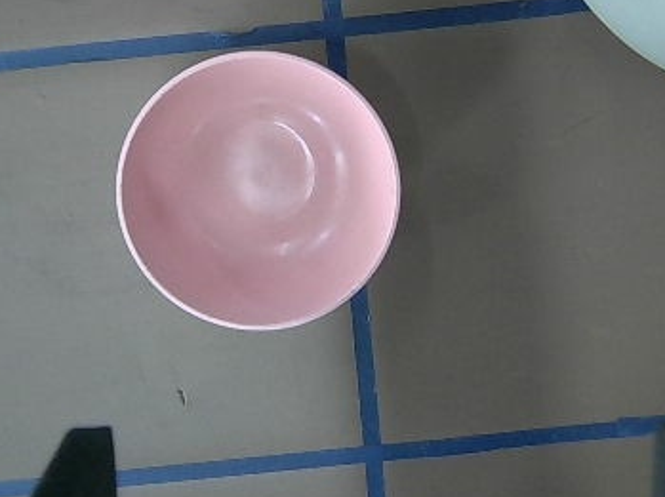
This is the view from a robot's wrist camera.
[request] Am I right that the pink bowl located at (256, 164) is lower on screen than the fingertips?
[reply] No.
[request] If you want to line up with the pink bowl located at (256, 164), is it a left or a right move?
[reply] Easy: left.
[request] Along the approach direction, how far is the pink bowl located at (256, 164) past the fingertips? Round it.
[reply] 12in along the approach axis.
